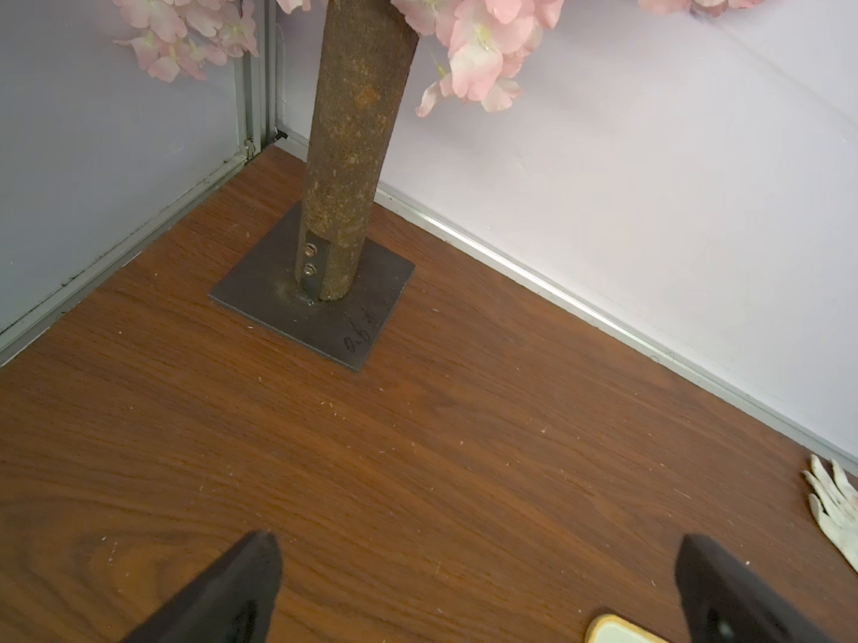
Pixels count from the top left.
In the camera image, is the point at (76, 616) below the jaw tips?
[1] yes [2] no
1
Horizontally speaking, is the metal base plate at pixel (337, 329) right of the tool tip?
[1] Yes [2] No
2
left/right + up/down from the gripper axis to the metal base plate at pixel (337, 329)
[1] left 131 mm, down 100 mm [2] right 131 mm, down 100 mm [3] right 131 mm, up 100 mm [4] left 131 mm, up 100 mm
1
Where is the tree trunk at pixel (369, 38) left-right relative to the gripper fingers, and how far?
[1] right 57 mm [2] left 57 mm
2
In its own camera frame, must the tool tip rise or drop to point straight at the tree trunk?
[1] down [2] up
2
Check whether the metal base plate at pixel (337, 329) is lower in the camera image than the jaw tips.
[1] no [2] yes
1
